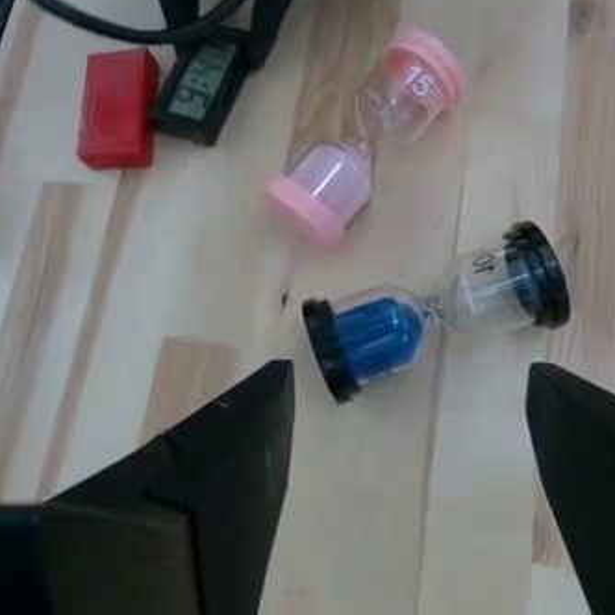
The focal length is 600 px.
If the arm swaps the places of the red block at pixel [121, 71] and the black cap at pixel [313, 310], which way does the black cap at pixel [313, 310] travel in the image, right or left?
Left

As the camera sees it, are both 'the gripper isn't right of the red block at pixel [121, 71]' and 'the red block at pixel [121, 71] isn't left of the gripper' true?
No

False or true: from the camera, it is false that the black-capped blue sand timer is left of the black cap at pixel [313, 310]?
True

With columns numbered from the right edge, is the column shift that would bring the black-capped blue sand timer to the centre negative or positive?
Positive

